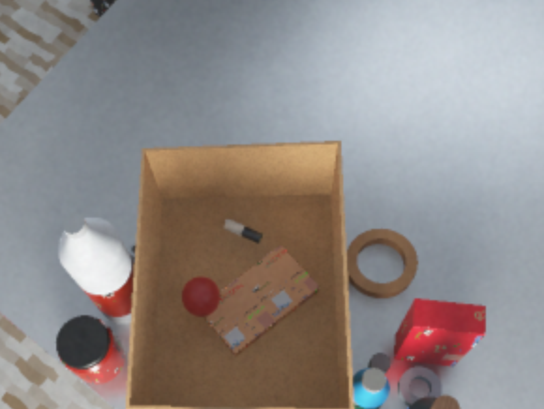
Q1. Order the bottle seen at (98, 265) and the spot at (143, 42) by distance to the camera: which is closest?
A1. the bottle seen at (98, 265)

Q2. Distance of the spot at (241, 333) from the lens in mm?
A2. roughly 1110 millimetres

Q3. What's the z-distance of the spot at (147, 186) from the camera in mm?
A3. roughly 1096 millimetres

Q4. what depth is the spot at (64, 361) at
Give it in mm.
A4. roughly 1007 millimetres

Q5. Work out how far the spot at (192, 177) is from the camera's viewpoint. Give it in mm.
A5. roughly 1168 millimetres

